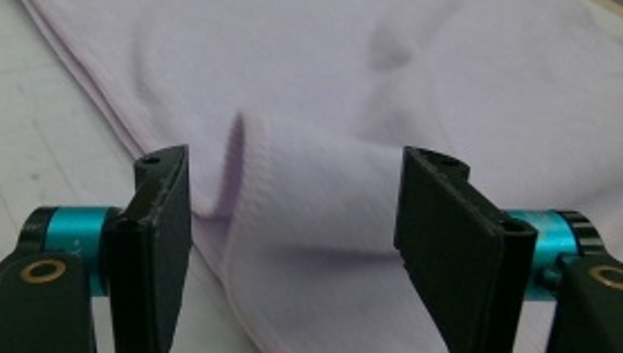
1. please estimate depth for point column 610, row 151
250 mm
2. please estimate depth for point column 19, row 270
64 mm
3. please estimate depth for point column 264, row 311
140 mm
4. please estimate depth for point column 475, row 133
238 mm
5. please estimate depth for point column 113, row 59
203 mm
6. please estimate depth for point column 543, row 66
313 mm
